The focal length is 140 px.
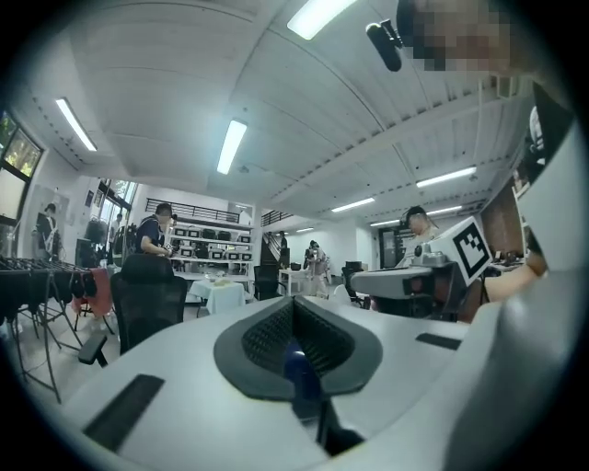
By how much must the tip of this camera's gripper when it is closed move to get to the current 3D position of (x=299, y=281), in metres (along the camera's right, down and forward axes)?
(0.240, 1.628, 4.256)

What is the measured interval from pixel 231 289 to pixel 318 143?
106.97 inches

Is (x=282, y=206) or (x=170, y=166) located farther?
(x=282, y=206)

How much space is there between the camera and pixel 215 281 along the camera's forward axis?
2.183 meters

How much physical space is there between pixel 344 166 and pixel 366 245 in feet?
12.021

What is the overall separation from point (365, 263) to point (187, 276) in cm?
534.2

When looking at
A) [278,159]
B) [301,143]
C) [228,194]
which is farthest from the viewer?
[228,194]

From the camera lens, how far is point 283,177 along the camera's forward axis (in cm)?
293.4

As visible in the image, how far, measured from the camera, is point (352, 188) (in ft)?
10.558

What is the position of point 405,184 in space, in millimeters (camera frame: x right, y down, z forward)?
(2761, -1125, 2740)

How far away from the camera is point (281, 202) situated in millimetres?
4302

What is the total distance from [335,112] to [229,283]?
301.2 centimetres

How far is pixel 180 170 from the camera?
93.65 inches

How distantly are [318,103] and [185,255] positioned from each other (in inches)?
135.66

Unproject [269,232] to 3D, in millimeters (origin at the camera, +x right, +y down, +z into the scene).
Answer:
(-1099, 82, 6642)

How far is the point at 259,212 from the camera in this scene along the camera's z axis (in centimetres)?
390.7

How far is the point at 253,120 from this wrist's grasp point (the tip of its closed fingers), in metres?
2.121

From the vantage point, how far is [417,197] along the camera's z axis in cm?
316.7

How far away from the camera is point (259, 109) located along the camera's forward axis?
4.468 feet

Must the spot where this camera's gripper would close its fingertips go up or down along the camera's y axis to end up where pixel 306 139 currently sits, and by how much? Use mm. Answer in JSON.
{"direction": "up", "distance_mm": 1429}

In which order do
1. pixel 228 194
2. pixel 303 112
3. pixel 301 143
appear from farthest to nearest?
pixel 228 194, pixel 301 143, pixel 303 112

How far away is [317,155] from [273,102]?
1.183 m

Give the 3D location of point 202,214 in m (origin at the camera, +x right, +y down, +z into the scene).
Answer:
(-5.206, -0.924, 7.311)

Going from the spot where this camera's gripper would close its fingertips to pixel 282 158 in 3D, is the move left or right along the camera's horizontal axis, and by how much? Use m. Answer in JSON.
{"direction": "left", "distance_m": 0.168}

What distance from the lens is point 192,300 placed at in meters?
2.169

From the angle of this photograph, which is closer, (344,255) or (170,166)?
(170,166)

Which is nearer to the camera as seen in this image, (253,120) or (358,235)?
(253,120)
